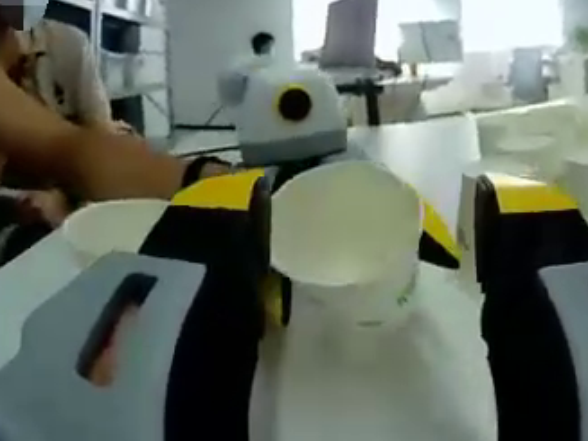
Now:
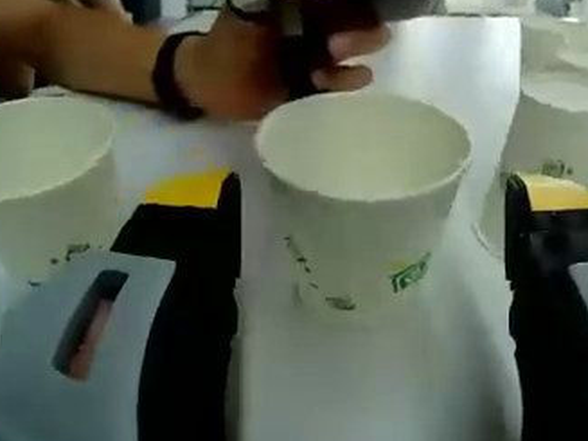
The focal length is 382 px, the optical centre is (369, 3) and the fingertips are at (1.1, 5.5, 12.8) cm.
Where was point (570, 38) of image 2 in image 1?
[514, 127]
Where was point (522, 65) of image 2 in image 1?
[480, 155]
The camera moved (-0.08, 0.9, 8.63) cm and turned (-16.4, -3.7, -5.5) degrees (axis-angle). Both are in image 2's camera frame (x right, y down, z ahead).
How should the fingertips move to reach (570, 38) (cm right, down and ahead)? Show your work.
In image 1: (514, 127)
Lens distortion: too large to triangulate
Depth ~ 28.5 cm
Right of the camera ~ 16.7 cm
Down from the camera ~ 2.9 cm
Offset = (right, down, depth) - fingertips = (16.7, 2.9, 28.5) - (1.1, 5.5, 12.8) = (15.6, -2.6, 15.7) cm
Between the fingers? no
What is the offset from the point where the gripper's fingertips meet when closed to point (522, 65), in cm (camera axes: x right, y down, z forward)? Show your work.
In image 1: (480, 155)
Lens distortion: large, but it mostly cancels out here
Corrected for the turn = (480, 155) rotated by (16.4, 3.7, 5.5) degrees = (489, 51)
Disparity in x = 489 - 522 = -33 px
Pixels from centre = 489 - 369 = 120 px
Depth = (focal length * move right - pixels from centre * move ahead) / disparity = (382 * (-0.08) - 120 * 8.63) / (-33) = (-30.56 - 1035.6) / (-33) = -1066.16 / (-33) = 32.3 cm
Right of the camera ~ 13.9 cm
Down from the camera ~ 5.6 cm
Offset = (right, down, depth) - fingertips = (13.9, 5.6, 32.3) - (1.1, 5.5, 12.8) = (12.8, 0.1, 19.5) cm
Between the fingers? no
